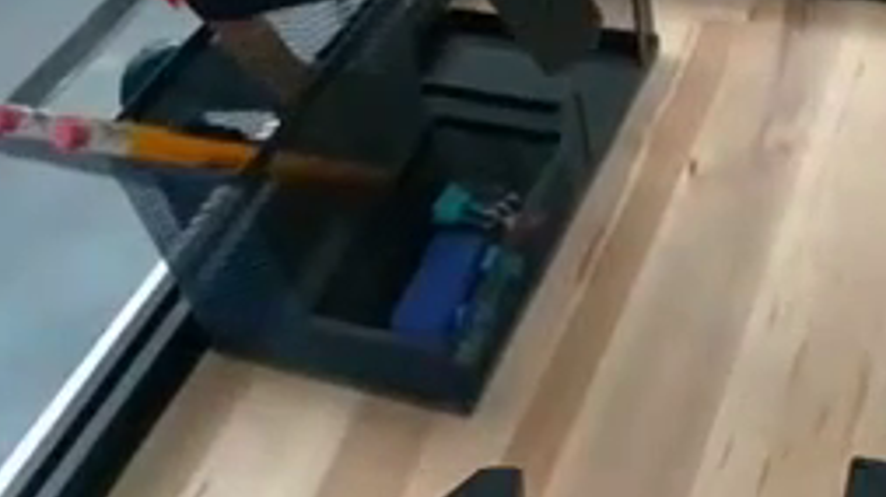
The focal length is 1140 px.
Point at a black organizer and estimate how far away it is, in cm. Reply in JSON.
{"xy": [428, 103], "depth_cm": 42.3}
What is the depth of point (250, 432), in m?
0.385
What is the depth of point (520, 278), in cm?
40.2
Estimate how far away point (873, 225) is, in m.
0.416
